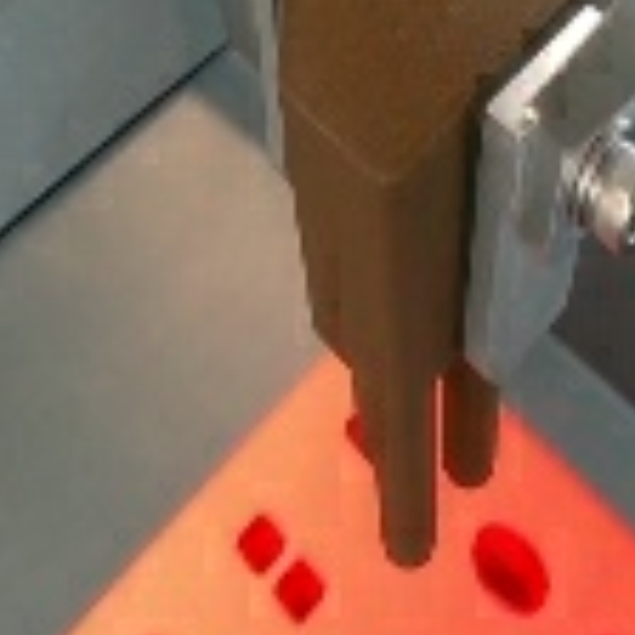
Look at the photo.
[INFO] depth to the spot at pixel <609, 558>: 38.8cm.
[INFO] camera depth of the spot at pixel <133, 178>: 56.9cm.
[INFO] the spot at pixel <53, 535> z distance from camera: 45.7cm.
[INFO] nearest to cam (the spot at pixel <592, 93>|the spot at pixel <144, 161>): The spot at pixel <592, 93>.
